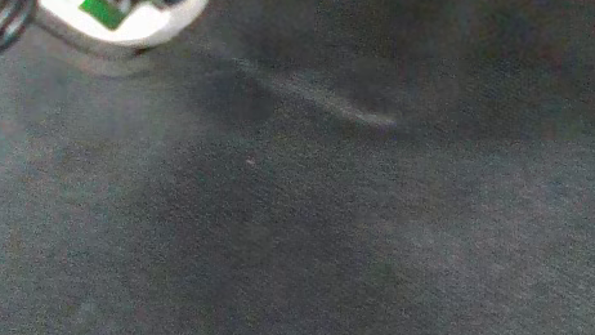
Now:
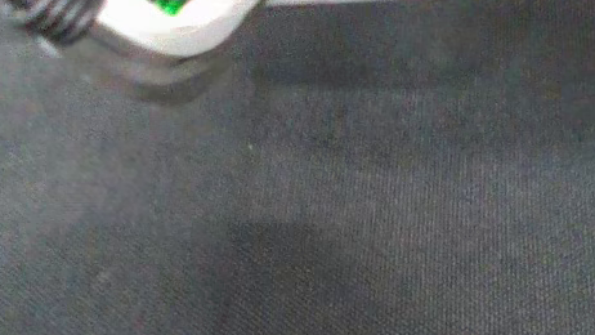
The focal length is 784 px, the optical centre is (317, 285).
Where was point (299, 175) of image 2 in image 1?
[303, 193]
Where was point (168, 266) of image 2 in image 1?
[157, 295]
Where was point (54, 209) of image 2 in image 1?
[29, 232]
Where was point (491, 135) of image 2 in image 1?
[515, 147]
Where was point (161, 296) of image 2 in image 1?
[151, 330]
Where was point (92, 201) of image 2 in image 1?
[71, 223]
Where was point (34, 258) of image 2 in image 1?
[6, 288]
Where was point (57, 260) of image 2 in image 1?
[32, 290]
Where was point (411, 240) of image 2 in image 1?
[431, 264]
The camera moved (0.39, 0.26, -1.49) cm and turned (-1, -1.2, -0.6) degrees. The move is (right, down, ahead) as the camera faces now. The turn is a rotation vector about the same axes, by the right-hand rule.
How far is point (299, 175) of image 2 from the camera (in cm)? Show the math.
Match in image 1: (303, 193)
Lens distortion: small
Corrected for the turn = (303, 193) rotated by (1, 1.2, 0.6) degrees = (320, 179)
Parallax in x = 320 - 299 = 21 px
Pixels from centre = 320 - 317 = 3 px
Depth = (focal length · move right - pixels from centre · move ahead) / parallax = (784 · 0.39 - 3 · (-1.49)) / 21 = (305.76 - (-4.47)) / 21 = 310.23 / 21 = 14.8 cm
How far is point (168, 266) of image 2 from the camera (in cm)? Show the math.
Match in image 1: (157, 295)
Lens distortion: small
Corrected for the turn = (157, 295) rotated by (1, 1.2, 0.6) degrees = (174, 280)
Parallax in y = 280 - 266 = 14 px
Pixels from centre = 280 - 285 = -5 px
Depth = (focal length · move down - pixels from centre · move ahead) / parallax = (784 · 0.26 - (-5) · (-1.49)) / 14 = (203.84 - 7.45) / 14 = 196.39 / 14 = 14.0 cm
